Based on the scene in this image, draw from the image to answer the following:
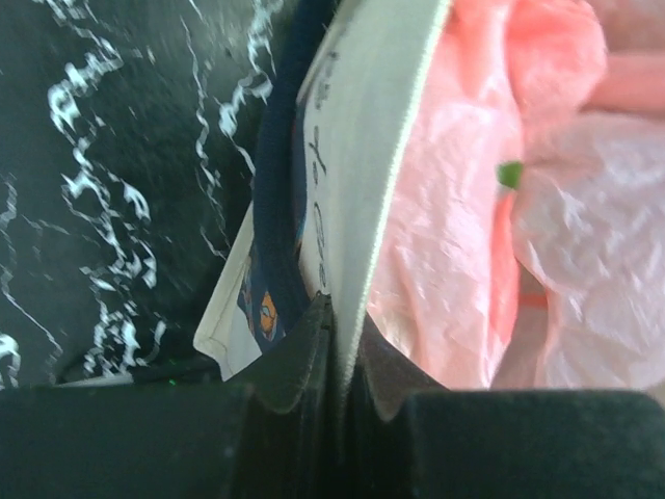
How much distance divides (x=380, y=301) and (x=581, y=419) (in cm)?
13.6

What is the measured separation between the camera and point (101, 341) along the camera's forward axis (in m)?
0.354

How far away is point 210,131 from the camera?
32.6 cm

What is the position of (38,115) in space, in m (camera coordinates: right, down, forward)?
(-0.193, -0.088, 0.300)

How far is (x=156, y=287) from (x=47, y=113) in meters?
0.139

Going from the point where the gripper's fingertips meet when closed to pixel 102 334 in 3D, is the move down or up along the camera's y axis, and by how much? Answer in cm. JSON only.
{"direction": "down", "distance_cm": 4.7}

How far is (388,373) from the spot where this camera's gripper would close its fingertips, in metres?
0.066

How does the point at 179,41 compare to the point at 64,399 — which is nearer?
the point at 64,399

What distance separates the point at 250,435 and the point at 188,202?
32.0 cm

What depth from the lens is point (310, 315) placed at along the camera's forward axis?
0.123m

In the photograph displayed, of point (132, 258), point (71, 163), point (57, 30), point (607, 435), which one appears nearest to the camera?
point (607, 435)

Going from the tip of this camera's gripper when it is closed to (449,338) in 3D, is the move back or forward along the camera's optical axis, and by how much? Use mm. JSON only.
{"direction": "forward", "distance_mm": 20}

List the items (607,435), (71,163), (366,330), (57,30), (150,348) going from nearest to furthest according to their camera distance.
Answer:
(607,435)
(366,330)
(57,30)
(71,163)
(150,348)

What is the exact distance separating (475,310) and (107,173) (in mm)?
271

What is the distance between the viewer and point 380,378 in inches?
3.15

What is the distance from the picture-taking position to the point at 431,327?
16.8cm

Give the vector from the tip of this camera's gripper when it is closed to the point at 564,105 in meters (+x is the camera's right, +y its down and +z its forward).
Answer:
(0.094, -0.079, 0.032)

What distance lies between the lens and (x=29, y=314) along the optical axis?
336 millimetres

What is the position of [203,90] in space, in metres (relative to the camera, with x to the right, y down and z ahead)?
(-0.090, -0.111, 0.318)

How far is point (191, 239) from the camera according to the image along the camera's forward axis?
346 mm

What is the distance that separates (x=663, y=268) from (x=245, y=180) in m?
0.269

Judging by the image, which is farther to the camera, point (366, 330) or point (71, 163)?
point (71, 163)

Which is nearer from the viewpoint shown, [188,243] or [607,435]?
[607,435]

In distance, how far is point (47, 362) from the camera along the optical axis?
1.146ft

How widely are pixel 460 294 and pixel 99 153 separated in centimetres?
26.9

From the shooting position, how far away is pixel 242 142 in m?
0.334

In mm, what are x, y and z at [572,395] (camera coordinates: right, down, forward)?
(18, 11, 33)
